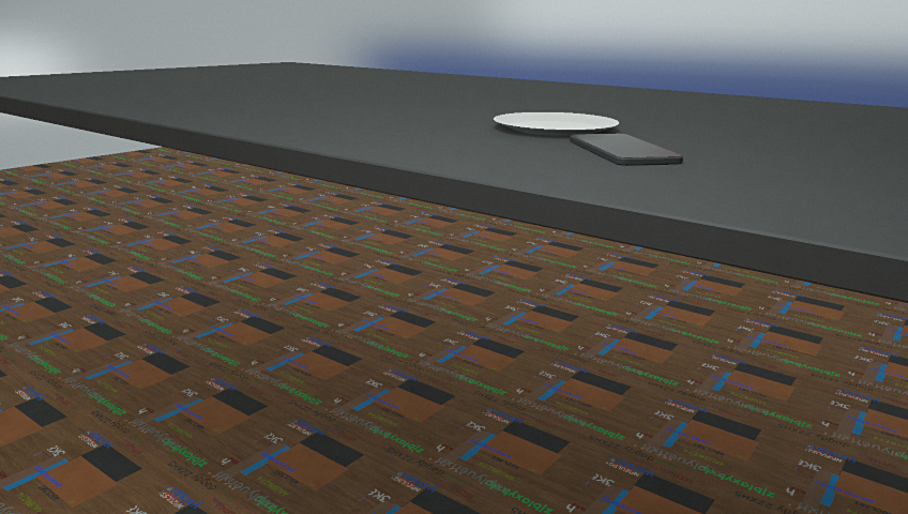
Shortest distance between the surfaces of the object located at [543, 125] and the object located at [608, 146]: 9 mm
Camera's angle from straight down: 71°
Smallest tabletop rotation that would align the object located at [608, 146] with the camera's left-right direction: 79°
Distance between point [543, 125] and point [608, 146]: 189 mm
